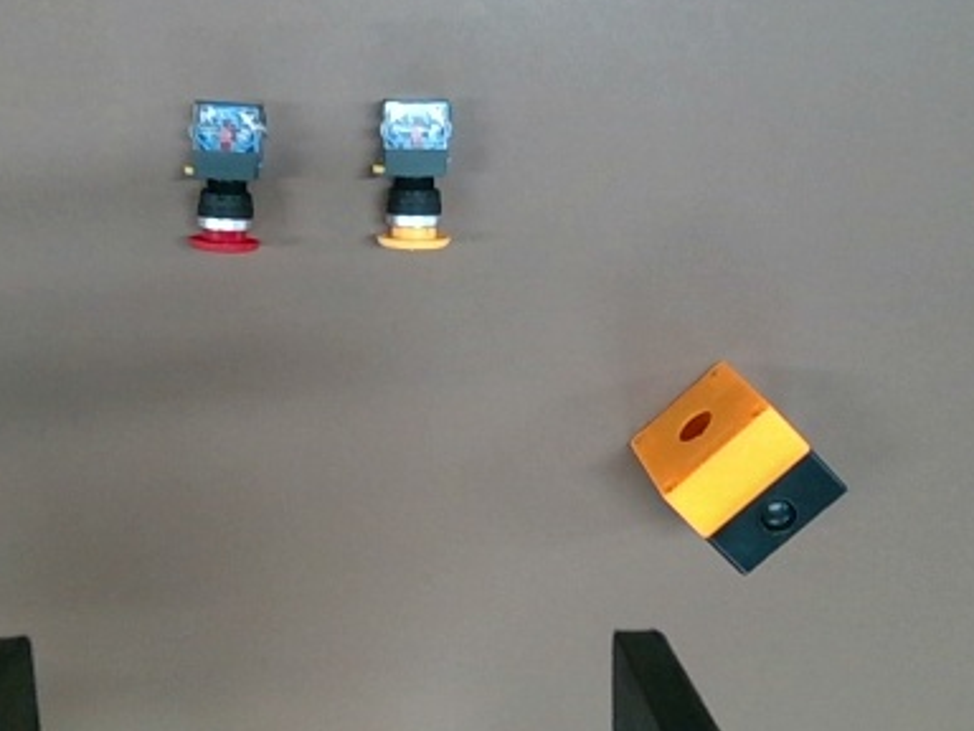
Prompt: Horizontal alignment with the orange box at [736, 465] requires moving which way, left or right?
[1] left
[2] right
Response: [2]

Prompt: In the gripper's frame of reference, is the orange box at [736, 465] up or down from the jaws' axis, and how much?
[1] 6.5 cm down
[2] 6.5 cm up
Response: [1]

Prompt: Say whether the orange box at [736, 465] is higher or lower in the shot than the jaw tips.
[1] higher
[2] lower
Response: [1]

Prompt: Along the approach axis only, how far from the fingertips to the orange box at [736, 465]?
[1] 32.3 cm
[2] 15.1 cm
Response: [1]

